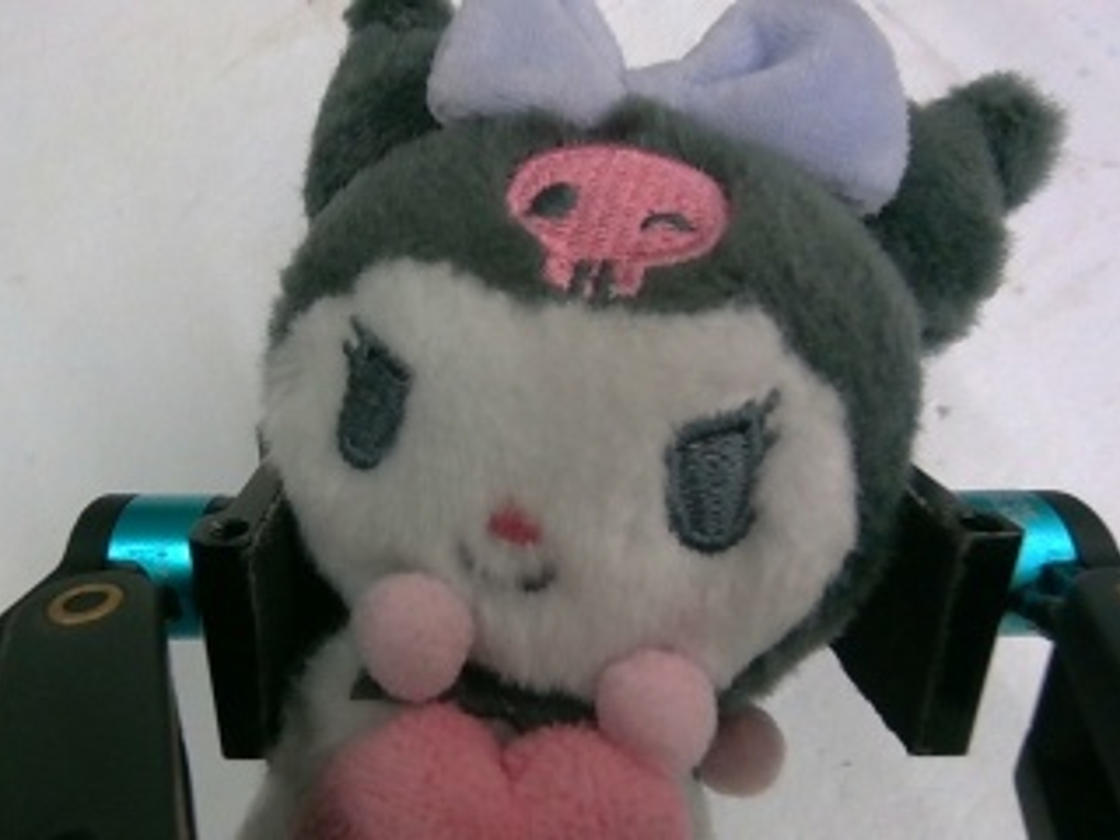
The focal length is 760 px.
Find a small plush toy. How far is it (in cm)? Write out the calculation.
Location: (635, 274)
Opposite edges: (268, 407), (911, 435)
Size in the image = sqrt((911 - 268)^2 + (435 - 407)^2) = 644 px
Real size: about 5.9 cm
Distance = focal length * real size / size in the image = 760 * 5.9 / 644 = 7.0 cm
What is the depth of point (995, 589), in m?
0.072
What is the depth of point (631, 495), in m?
0.063
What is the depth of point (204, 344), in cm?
16.4
